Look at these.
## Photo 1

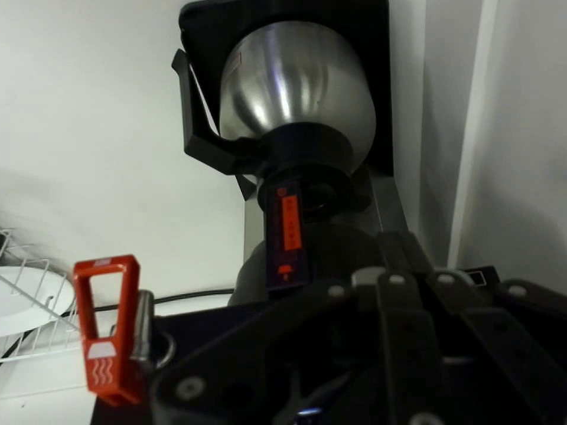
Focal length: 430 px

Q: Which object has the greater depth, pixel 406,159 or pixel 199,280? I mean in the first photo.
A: Pixel 199,280.
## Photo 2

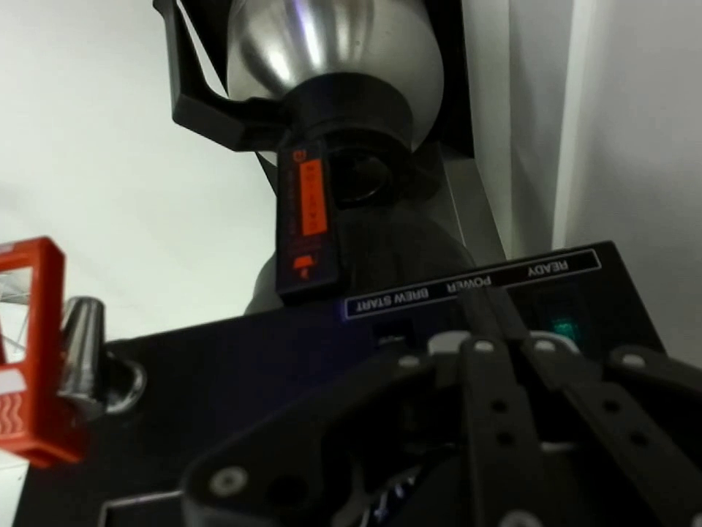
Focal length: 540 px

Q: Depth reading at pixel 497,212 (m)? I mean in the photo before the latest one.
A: 0.391 meters or so.
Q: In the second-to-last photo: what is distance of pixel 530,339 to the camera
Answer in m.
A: Its depth is about 0.090 meters.
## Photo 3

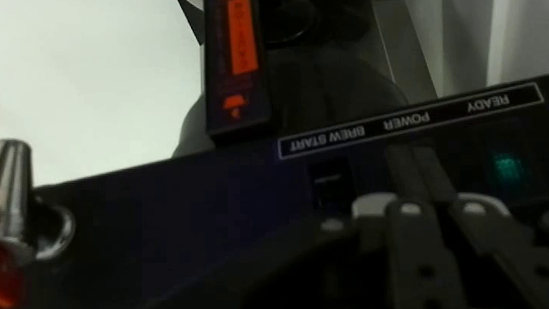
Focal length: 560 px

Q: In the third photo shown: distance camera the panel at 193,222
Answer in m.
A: 0.194 meters from the camera.
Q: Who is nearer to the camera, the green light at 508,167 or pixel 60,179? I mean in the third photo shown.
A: The nearer one is the green light at 508,167.
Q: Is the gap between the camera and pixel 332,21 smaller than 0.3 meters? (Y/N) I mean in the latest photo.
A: N.
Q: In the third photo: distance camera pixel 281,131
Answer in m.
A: Maybe 0.206 meters.
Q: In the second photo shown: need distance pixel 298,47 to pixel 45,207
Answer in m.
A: Close to 0.412 meters.
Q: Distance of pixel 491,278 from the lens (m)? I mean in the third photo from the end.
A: 0.222 meters from the camera.
